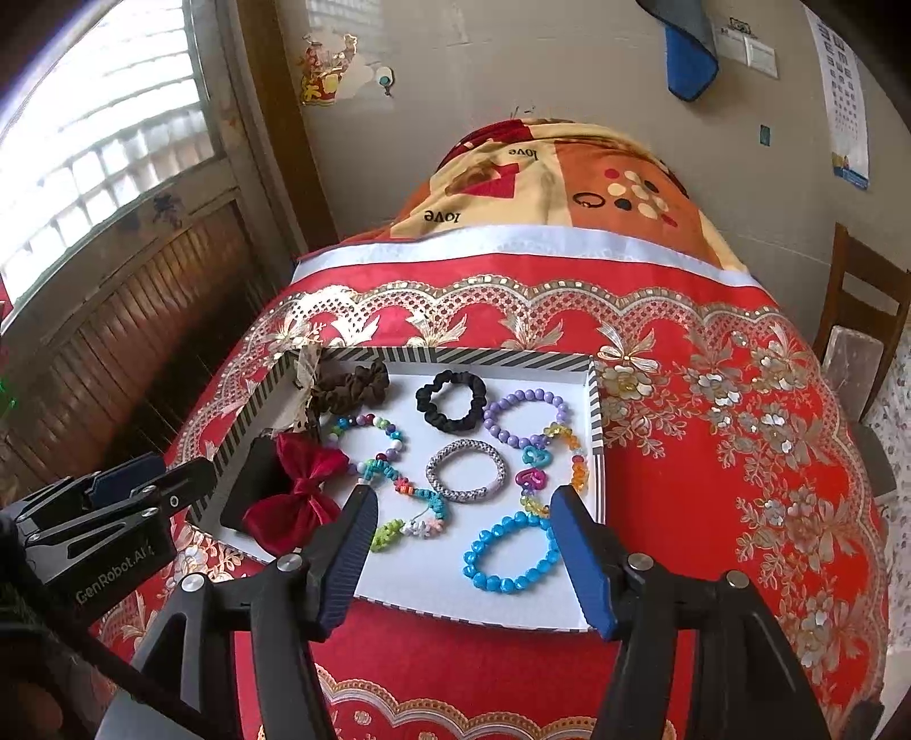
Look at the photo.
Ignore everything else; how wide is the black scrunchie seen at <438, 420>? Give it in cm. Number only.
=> 6.1
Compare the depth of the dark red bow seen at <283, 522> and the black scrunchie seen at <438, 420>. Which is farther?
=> black scrunchie
